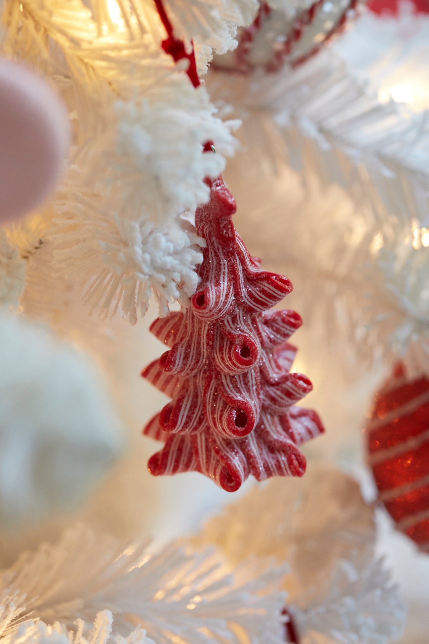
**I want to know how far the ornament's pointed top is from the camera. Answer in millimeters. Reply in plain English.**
The ornament's pointed top sits 232 millimetres from the camera.

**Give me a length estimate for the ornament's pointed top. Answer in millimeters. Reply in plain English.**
In the real world, the longest dimension of the ornament's pointed top is about 21 millimetres.

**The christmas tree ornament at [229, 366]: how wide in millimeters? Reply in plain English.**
The breadth of the christmas tree ornament at [229, 366] is about 54 millimetres.

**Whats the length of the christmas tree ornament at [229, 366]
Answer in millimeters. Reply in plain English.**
The maximum extent of the christmas tree ornament at [229, 366] is roughly 116 millimetres.

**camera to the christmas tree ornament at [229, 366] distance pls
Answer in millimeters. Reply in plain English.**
The depth of the christmas tree ornament at [229, 366] is 237 millimetres.

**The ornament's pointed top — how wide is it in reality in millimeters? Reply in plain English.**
The span of the ornament's pointed top from edge to edge is 13 millimetres.

